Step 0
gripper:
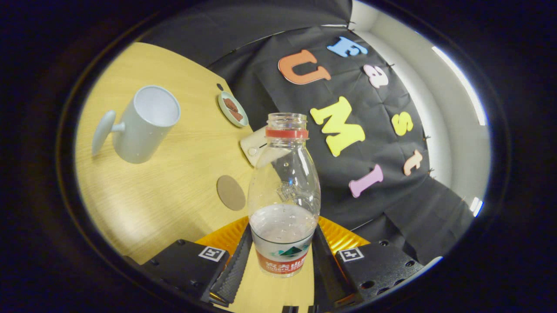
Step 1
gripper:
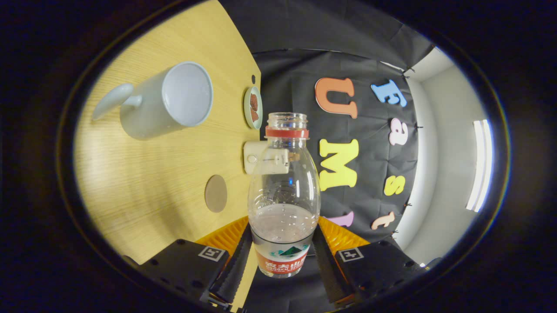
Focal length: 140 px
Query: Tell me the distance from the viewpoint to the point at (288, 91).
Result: 77.2 cm.
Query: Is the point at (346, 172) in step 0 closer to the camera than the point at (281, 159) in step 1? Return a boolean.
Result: False
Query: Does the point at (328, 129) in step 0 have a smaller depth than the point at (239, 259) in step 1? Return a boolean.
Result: False
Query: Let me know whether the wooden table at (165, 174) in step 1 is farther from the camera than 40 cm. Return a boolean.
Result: False
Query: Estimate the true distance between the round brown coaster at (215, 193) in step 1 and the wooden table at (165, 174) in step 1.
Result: 15.5 cm.
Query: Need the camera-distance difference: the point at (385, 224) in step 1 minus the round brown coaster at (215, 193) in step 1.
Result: 69.9 cm.
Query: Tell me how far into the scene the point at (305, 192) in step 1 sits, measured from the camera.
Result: 9.6 cm.
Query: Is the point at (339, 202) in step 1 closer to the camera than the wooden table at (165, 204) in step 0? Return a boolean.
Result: False
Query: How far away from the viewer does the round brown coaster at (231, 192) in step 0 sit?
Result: 32.8 cm.
